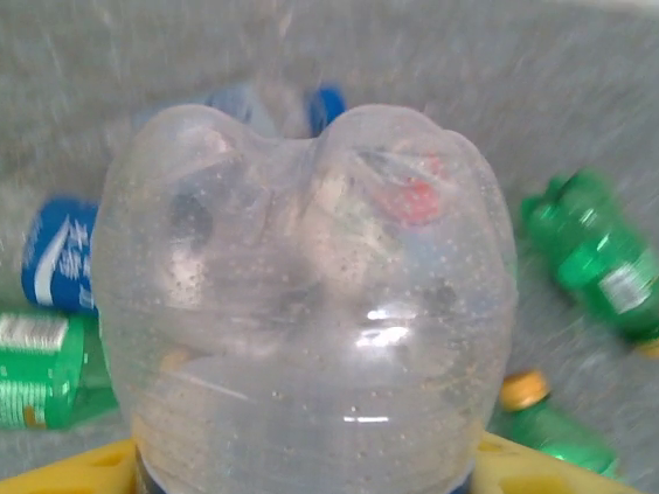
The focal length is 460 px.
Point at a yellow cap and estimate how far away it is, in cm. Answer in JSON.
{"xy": [525, 388], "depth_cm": 29.7}
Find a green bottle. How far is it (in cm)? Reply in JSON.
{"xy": [603, 263], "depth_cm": 32.4}
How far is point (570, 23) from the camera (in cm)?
46.2
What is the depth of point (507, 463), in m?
0.07
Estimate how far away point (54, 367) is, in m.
0.22
